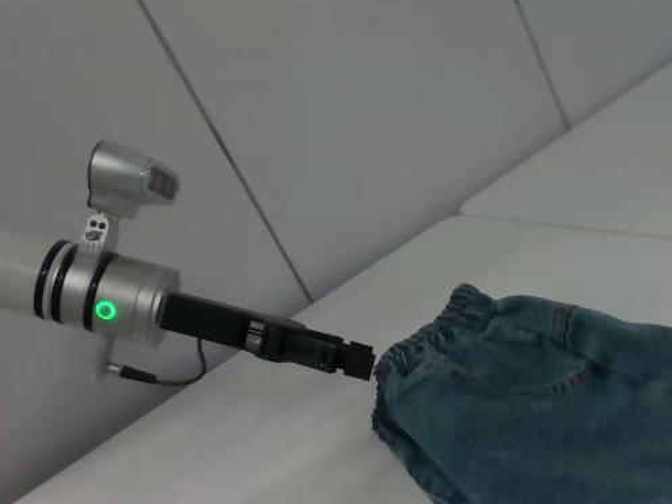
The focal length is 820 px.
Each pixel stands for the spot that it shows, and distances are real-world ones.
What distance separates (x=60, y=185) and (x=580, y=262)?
47.7cm

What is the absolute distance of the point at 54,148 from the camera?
0.774 m

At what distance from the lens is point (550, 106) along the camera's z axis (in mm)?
970

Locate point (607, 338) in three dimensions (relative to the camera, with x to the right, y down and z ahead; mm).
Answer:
(166, 53, 498)

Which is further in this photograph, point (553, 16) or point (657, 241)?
point (553, 16)

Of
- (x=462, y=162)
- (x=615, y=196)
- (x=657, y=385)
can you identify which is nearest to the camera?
(x=657, y=385)

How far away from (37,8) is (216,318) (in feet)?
1.320

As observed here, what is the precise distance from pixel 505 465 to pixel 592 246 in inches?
11.05

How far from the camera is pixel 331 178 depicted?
2.904ft

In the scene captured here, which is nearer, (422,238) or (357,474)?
(357,474)

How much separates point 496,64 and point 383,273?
0.907 ft

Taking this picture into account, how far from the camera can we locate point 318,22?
84.2 cm

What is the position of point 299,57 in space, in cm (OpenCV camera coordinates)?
(-3.7, -19.9, 84.3)

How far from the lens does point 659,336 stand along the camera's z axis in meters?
0.478

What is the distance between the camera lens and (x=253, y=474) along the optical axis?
2.040 ft

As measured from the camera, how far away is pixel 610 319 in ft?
1.670

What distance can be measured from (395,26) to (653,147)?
0.965ft

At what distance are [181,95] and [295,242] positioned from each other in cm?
19.4

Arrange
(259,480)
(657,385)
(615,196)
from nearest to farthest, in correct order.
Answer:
(657,385)
(259,480)
(615,196)

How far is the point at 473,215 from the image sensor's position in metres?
0.901

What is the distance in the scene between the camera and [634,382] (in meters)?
0.467

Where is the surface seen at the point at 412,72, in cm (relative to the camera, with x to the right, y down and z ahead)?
(8.3, -19.6, 89.3)
